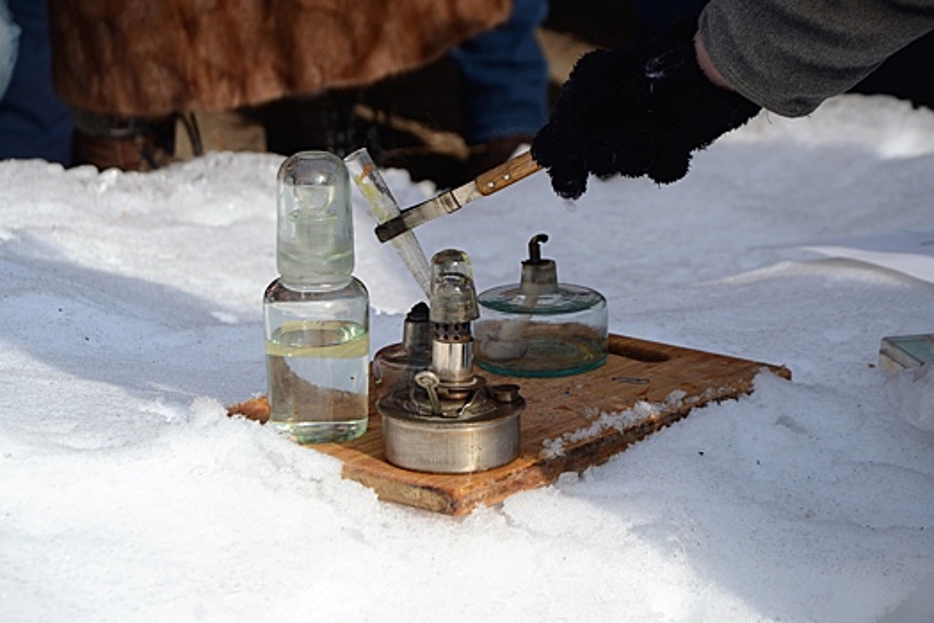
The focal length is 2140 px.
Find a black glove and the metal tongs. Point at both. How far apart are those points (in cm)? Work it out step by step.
Black glove: at (636, 114), depth ≈ 130.8 cm
Metal tongs: at (459, 196), depth ≈ 136.9 cm
Gap in the image plane ≈ 11.8 cm
Depth gap = 136.9 - 130.8 = 6.1 cm
Total distance = sqrt(gap in the image plane^2 + depth gap^2) = sqrt(11.8^2 + 6.1^2) = 13.3 cm
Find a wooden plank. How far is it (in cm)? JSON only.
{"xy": [561, 426], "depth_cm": 133.7}
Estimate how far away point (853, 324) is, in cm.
170.2
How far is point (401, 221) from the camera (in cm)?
137.0
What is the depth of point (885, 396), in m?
1.49
